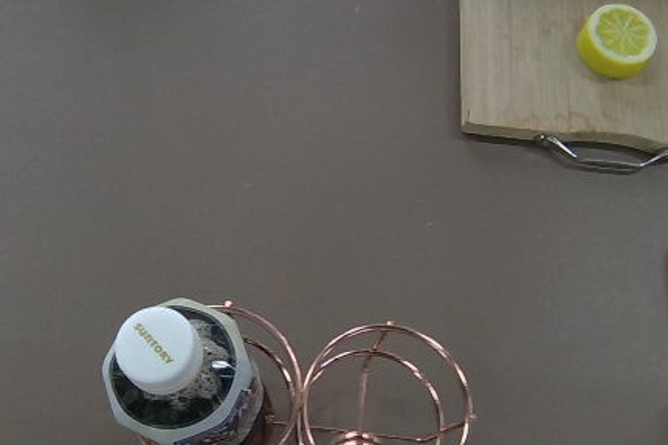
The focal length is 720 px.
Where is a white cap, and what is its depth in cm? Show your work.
Location: (158, 346)
Edge pixels: (127, 319), (189, 381)
Size in the image = sqrt((189 - 127)**2 + (381 - 319)**2) = 88 px
Physical size ~ 3.9 cm
Depth = focal length * physical size / size in the image = 720 * 3.9 / 88 = 31.9 cm
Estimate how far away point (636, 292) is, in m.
0.55
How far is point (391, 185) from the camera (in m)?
0.56
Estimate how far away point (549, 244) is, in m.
0.55
